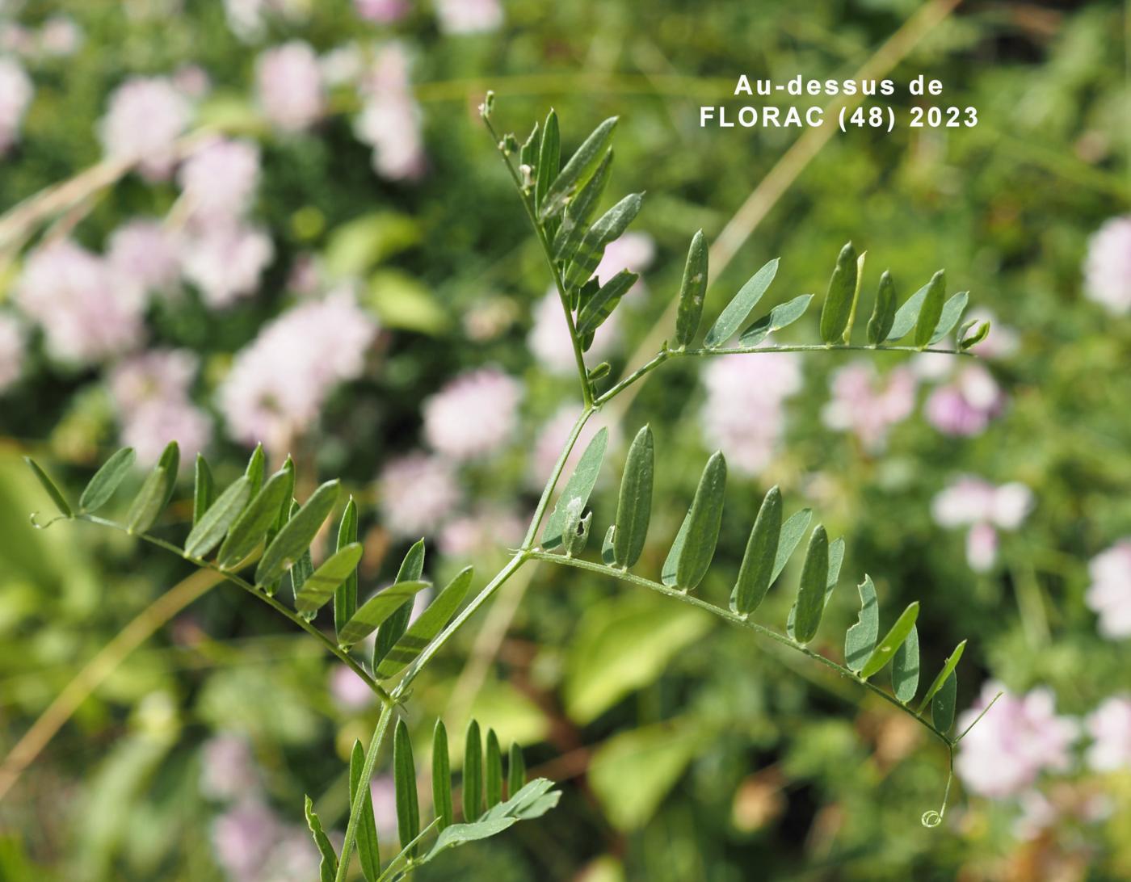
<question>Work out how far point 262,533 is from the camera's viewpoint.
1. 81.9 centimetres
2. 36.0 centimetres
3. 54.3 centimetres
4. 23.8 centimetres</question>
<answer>4</answer>
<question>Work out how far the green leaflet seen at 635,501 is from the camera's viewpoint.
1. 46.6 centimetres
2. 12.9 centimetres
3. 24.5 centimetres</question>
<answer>3</answer>
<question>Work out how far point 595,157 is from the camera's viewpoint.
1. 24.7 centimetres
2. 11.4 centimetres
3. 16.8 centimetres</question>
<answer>1</answer>
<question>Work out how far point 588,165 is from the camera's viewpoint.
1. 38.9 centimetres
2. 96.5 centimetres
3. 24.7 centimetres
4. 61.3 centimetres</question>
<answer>3</answer>
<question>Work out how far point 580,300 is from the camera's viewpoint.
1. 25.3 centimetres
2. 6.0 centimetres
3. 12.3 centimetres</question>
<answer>1</answer>
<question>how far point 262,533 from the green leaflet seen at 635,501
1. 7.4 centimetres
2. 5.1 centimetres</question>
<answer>2</answer>
